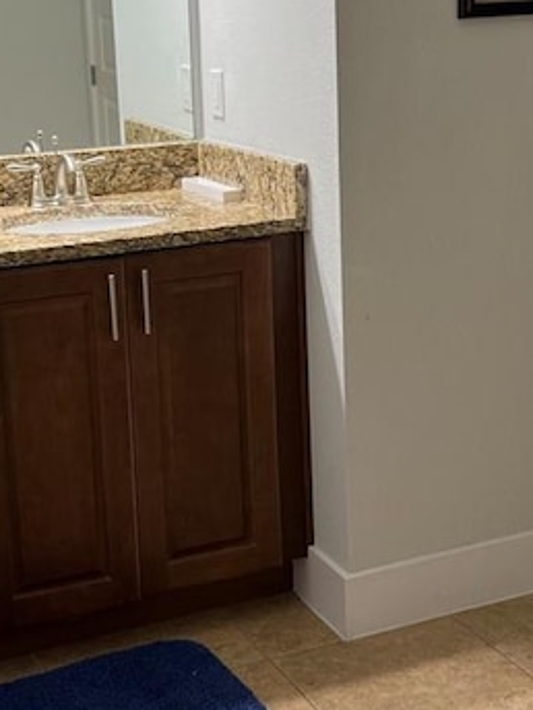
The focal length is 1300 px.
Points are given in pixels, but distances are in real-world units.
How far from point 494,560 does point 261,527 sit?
0.52 metres

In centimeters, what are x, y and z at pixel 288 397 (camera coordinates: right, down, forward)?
(5, 9, 283)

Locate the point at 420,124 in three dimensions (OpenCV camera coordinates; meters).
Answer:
(0.31, -0.47, 2.59)

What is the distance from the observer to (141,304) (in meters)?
2.62

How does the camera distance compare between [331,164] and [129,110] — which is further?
[129,110]

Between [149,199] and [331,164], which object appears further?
[149,199]

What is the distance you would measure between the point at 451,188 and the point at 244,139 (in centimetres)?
52

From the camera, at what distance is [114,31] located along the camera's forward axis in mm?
3048

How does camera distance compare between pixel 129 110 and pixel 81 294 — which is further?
pixel 129 110

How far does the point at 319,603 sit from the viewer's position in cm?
292

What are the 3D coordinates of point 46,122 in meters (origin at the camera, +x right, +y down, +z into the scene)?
(-0.52, -0.55, 3.02)

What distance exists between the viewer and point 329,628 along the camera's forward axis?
2.86 m

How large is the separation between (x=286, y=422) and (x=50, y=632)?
0.66 meters

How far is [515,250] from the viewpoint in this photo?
2.76 metres

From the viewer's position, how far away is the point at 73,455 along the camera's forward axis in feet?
8.67

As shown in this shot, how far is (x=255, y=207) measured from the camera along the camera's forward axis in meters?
2.81

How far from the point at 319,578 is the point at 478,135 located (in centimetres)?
103

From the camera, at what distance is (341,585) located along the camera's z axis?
2.79 metres

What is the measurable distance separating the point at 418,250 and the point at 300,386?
41 cm

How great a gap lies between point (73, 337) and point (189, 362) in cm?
26

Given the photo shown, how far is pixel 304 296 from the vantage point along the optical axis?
277 centimetres
